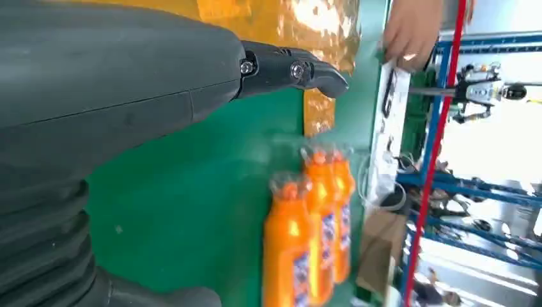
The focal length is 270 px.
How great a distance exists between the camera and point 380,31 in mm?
734

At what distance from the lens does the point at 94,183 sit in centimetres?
20.4

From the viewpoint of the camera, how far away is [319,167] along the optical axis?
0.445 metres
